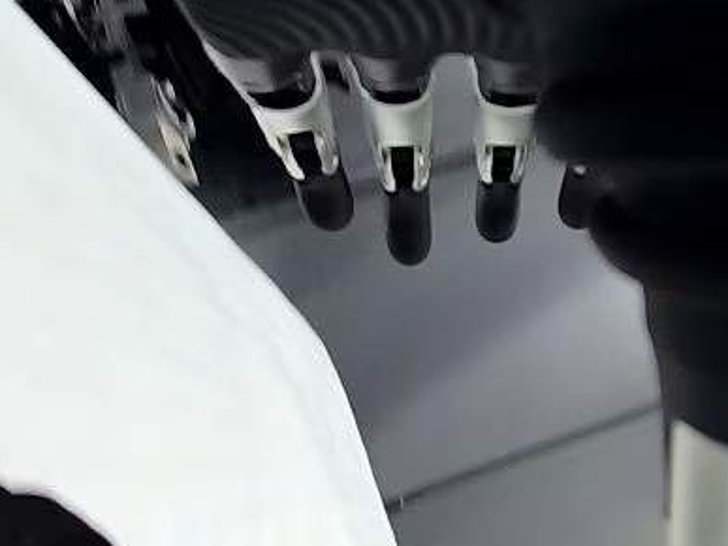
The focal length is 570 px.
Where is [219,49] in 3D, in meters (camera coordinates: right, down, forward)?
(-0.025, -0.039, 0.114)

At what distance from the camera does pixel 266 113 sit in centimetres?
15.2

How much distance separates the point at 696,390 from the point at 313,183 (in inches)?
5.49

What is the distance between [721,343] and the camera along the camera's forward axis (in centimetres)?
5.7

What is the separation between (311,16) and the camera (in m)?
0.09

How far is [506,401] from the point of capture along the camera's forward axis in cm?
103.0

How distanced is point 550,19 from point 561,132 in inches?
0.44

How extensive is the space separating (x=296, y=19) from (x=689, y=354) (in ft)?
0.24

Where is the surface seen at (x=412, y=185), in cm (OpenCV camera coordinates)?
(1.7, -2.8, 18.9)

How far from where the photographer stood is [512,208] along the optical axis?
198mm

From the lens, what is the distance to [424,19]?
77 mm

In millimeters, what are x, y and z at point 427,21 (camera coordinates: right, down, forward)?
(9, -32, 77)

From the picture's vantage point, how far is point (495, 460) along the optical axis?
0.99m

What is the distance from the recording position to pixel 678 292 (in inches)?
2.29

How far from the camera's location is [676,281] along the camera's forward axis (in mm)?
57
